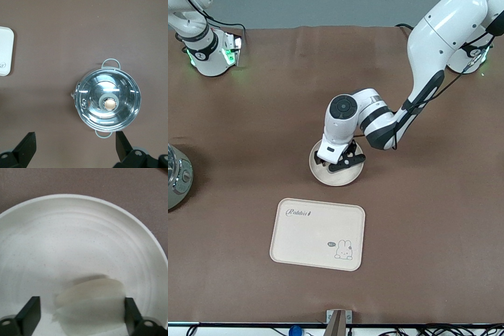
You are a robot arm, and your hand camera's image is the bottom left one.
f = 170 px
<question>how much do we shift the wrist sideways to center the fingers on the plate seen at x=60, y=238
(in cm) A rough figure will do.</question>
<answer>Should be 2 cm left.</answer>
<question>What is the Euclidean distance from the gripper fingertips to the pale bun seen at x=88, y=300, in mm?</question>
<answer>roughly 30 mm</answer>
